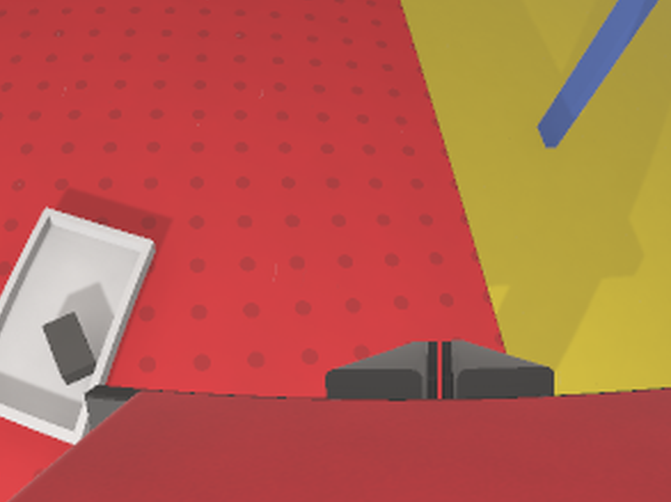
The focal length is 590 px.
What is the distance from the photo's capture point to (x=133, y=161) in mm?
451

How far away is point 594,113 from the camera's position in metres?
1.86

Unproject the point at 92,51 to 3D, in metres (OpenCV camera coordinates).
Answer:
(-0.232, -0.180, 0.504)

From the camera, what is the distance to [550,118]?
167.3 cm

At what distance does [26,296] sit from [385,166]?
0.30 m

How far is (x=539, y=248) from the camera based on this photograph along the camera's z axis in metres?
1.50

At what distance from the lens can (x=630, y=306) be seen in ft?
4.78

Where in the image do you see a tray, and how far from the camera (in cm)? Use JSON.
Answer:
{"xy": [44, 294], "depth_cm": 37.8}

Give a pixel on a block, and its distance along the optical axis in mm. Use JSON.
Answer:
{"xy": [69, 349], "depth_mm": 347}

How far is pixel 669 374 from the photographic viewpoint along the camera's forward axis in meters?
1.36

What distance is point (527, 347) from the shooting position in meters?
1.34

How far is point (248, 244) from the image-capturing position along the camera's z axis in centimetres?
43.2

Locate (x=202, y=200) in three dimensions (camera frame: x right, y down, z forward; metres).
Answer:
(-0.102, -0.037, 0.444)
